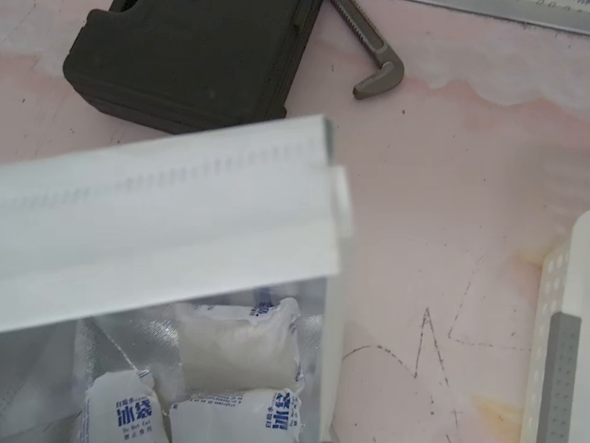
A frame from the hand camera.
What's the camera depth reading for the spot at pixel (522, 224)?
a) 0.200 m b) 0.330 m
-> b)
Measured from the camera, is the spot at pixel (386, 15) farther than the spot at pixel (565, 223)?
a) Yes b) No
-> a)
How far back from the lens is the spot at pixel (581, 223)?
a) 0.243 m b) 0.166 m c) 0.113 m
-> a)
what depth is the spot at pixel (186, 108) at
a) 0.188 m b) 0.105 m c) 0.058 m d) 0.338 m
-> d)
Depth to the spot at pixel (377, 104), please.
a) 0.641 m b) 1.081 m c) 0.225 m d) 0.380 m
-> d)
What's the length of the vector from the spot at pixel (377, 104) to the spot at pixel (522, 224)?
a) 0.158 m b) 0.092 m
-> a)
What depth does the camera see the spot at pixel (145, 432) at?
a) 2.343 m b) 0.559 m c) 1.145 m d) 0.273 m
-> d)
